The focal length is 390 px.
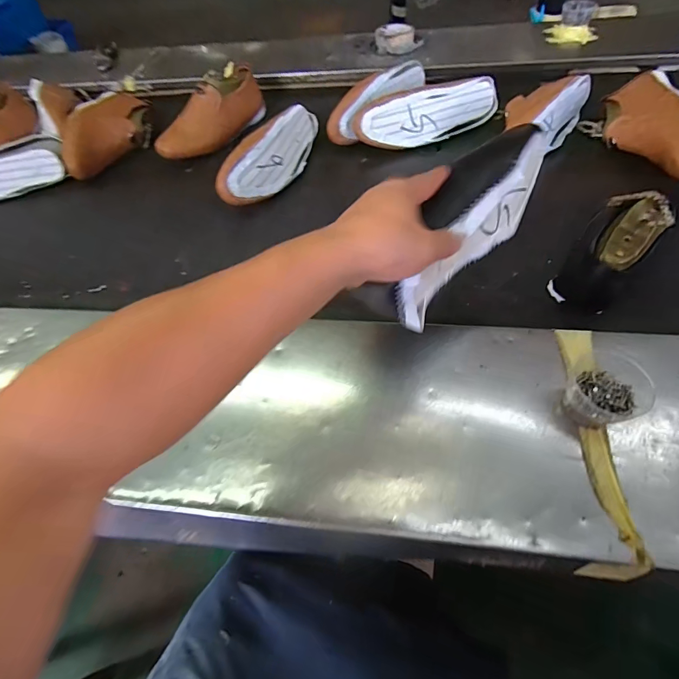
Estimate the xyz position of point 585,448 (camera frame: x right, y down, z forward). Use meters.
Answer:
(0.222, 0.099, 0.351)

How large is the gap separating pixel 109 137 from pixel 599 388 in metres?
0.918

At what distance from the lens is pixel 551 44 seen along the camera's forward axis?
2.845 ft

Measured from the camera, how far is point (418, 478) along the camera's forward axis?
1.159 ft

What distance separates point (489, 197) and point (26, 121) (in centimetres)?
106.3

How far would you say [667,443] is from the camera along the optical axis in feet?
1.155

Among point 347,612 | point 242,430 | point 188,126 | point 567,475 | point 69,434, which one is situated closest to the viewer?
point 69,434

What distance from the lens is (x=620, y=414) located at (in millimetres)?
336

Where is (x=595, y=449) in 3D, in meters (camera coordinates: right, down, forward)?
(0.231, 0.099, 0.349)

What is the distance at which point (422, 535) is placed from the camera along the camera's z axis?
0.324 metres

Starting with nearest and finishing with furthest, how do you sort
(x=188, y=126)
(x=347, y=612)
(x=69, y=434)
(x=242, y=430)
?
1. (x=69, y=434)
2. (x=242, y=430)
3. (x=347, y=612)
4. (x=188, y=126)

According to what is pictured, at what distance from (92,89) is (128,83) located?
0.095m

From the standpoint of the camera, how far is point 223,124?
2.453ft

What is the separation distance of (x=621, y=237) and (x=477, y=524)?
355 mm

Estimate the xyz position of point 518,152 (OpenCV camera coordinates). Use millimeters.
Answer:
(167, -174, 362)

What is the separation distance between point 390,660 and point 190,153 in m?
0.817

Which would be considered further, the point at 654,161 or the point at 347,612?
the point at 654,161

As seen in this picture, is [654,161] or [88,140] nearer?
[654,161]

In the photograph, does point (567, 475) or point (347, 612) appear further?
point (347, 612)

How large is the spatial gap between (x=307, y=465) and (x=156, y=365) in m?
0.204

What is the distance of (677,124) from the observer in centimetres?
56.1

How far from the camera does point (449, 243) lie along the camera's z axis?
1.040ft

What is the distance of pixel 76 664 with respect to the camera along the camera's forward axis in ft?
2.722
